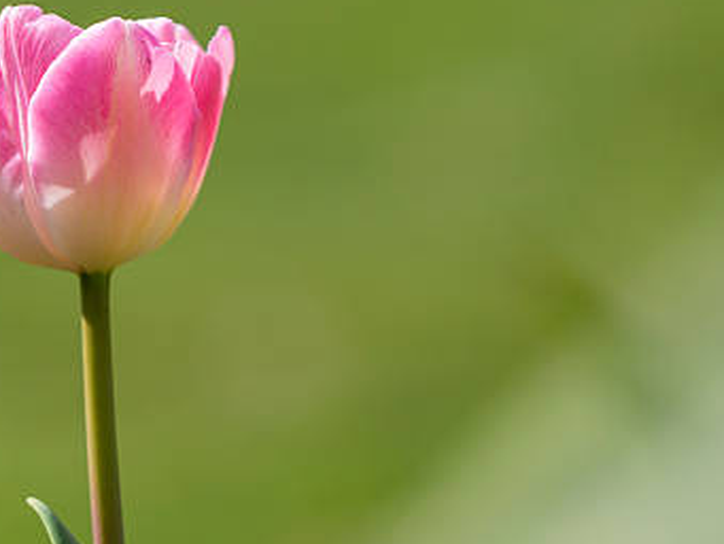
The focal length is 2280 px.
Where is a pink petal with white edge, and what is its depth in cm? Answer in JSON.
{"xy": [111, 145], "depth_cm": 45.1}
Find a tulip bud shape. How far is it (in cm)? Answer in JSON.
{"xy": [75, 130], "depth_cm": 44.9}
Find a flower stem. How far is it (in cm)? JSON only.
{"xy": [100, 430], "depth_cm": 44.9}
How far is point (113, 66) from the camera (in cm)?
45.1
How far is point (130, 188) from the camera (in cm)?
45.4
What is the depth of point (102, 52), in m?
0.45
